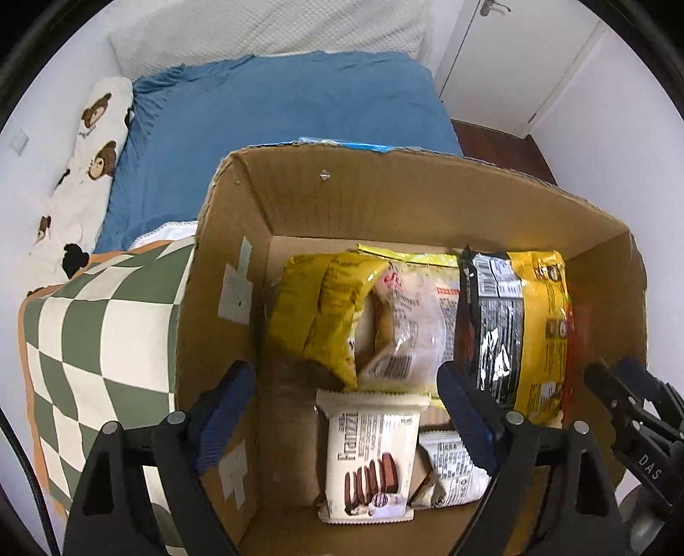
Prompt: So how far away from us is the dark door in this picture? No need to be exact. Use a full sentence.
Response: I can't find the dark door in this picture.

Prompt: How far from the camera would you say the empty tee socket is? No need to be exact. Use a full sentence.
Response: I can't find the empty tee socket in this picture.

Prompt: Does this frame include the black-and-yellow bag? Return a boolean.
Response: true

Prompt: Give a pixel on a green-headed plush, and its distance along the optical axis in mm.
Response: This image doesn't seem to have a green-headed plush in it.

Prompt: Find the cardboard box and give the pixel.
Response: (385, 197)

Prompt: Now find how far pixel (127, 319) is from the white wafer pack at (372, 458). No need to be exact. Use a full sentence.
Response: The Euclidean distance from the white wafer pack at (372, 458) to pixel (127, 319) measures 215 mm.

